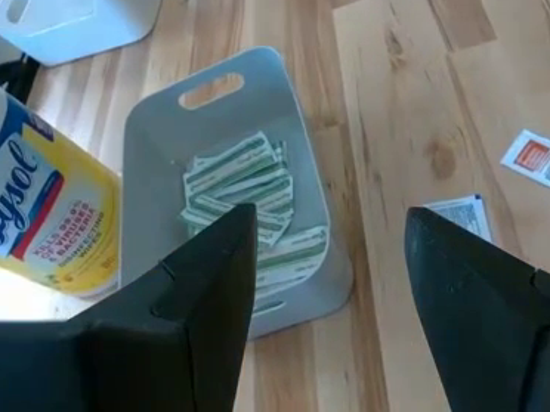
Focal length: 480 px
Operator: Does the white packet @ (547, 161) lie left or right of the jaws?
Robot: right
Operator: How far should the end effector advance along its axis to be level with the white packet @ (547, 161)? [inches] Leave out the unit.
Robot: 8.1
